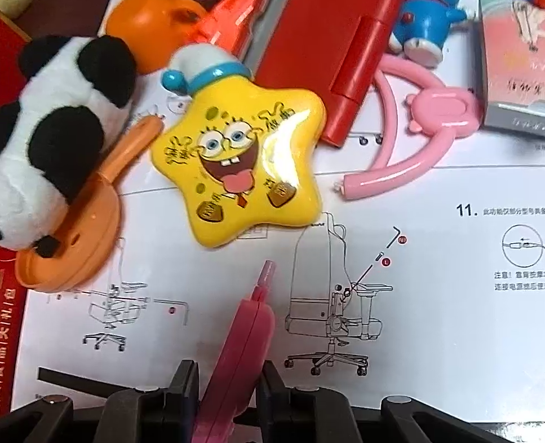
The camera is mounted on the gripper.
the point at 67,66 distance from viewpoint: 24 cm
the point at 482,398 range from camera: 16 cm
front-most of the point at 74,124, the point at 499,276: the point at 499,276
